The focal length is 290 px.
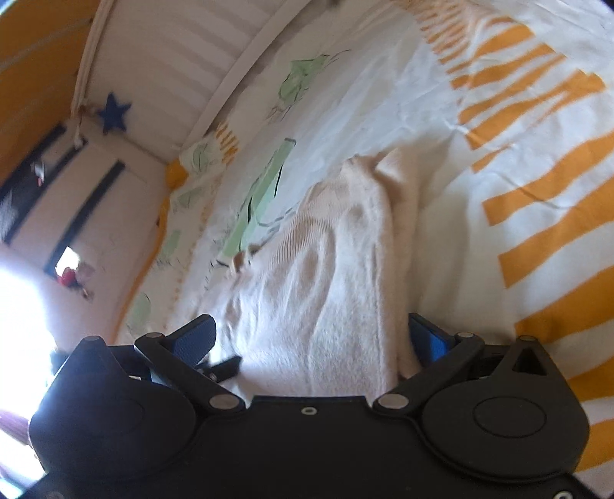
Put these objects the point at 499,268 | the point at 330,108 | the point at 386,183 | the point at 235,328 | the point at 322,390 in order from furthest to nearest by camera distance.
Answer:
the point at 330,108 > the point at 235,328 > the point at 386,183 > the point at 322,390 > the point at 499,268

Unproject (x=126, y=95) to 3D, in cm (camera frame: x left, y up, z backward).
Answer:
(91.3, 77.1, -104.1)

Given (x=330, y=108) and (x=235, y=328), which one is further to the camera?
(x=330, y=108)

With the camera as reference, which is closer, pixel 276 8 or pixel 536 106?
pixel 536 106

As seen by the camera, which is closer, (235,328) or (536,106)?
(536,106)

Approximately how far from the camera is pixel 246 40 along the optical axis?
0.870 m

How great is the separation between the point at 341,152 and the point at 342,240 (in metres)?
0.135

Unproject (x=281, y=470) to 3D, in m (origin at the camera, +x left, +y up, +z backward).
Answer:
(0.005, -0.038, -0.038)

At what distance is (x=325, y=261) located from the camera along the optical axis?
19.3 centimetres

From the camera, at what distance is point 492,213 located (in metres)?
0.111

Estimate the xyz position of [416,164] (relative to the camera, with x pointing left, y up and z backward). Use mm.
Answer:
(-68, 55, -168)

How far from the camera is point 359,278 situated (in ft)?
0.468

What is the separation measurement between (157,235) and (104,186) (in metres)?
0.398

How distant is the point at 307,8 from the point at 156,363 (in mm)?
1115

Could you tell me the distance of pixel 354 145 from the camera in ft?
0.870

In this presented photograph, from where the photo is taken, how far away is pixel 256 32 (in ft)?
2.747

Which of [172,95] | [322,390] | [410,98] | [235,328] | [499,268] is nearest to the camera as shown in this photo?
[499,268]

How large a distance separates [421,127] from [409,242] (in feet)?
0.352

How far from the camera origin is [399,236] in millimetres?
143

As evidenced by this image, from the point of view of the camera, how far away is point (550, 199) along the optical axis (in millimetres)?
86

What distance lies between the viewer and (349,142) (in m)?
0.277

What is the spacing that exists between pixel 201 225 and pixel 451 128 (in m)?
0.825

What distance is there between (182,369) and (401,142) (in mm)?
208
